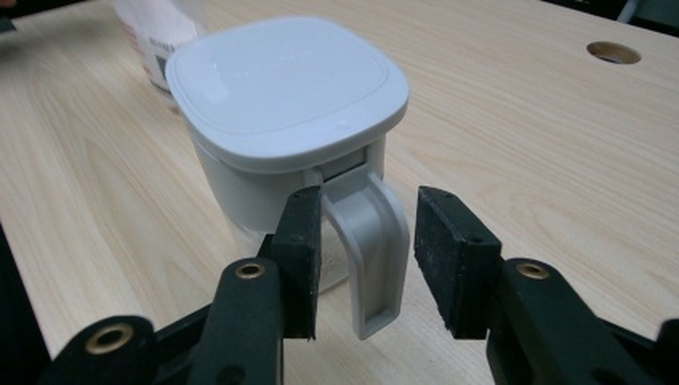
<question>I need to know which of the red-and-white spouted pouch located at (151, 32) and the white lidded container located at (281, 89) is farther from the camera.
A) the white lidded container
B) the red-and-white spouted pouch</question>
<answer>B</answer>
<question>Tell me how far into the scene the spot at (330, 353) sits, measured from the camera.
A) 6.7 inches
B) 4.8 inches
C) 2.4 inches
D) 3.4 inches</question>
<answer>A</answer>
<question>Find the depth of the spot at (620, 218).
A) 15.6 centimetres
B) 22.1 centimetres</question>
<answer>B</answer>
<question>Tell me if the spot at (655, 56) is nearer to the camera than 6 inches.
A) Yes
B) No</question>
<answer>B</answer>
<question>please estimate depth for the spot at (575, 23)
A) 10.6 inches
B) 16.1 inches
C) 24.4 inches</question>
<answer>B</answer>
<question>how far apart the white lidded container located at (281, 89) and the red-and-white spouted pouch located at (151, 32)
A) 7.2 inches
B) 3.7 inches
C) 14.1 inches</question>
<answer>A</answer>
